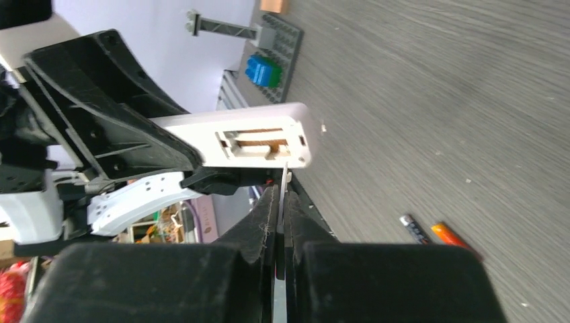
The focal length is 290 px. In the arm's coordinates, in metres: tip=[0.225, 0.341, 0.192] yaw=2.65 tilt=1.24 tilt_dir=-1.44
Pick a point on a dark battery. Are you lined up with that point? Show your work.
Dark battery: pixel (410, 223)
Spot straight below the gripper: (465, 182)
Gap right in the image: about -0.048 m
Gap up in the image: about -0.042 m
Image right, in the arm's axes = (cos(yaw), sin(yaw)) = (cos(2.65), sin(2.65)) = (-0.882, 0.472)
Image up, in the arm's axes = (-sin(yaw), cos(yaw)) = (-0.472, -0.882)
Move = gap right * image right + gap up * image up = -0.048 * (-0.882, 0.472) + (-0.042) * (-0.472, -0.882) = (0.062, 0.014) m
New position = tip + move = (0.225, 0.341) + (0.062, 0.014) = (0.287, 0.355) m
Distance to move = sqrt(0.062^2 + 0.014^2) = 0.064 m
Lined up (within 0.02 m)? 0.064 >= 0.02, so no
